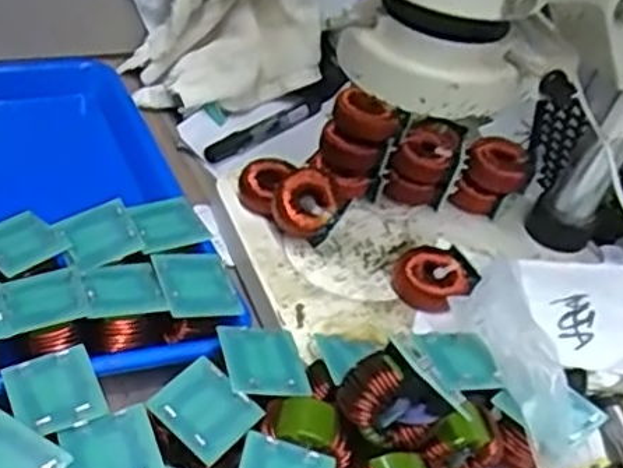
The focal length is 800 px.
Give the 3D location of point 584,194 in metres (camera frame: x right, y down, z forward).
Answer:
(0.179, -0.024, 0.593)

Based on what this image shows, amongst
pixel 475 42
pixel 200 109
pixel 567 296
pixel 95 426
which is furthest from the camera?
pixel 200 109

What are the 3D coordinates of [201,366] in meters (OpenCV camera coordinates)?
(-0.057, 0.069, 0.414)

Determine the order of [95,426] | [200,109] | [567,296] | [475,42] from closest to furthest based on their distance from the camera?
[95,426]
[475,42]
[567,296]
[200,109]

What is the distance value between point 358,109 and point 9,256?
0.253 m

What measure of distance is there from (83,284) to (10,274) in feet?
0.145

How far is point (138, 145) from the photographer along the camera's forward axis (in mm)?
687

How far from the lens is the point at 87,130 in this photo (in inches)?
26.56

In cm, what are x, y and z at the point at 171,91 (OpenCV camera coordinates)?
(-11.6, -11.6, 66.5)

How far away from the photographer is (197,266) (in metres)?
0.471

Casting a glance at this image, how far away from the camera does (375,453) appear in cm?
40.5

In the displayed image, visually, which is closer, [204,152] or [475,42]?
[475,42]

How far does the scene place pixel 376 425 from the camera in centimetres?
40.0

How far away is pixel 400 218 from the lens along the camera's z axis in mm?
594

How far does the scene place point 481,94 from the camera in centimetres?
42.6

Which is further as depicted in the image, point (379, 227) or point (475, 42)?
point (379, 227)

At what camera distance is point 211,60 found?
0.688 m

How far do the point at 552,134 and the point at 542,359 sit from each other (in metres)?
0.254

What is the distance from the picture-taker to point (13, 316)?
1.335 ft

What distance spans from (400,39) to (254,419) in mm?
206

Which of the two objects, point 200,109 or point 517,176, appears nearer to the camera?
point 517,176

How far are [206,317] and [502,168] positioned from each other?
9.95 inches

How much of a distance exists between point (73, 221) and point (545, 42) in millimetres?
276
